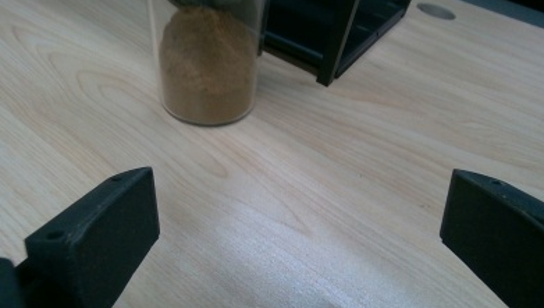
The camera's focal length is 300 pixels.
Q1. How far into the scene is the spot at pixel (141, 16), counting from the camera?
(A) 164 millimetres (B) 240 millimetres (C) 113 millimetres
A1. B

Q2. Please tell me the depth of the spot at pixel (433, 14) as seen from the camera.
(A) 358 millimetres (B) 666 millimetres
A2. A

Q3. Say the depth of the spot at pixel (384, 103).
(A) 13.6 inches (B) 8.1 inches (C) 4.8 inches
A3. B

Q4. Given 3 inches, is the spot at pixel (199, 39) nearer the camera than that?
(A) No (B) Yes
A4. A

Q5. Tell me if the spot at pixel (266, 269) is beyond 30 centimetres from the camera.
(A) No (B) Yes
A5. A

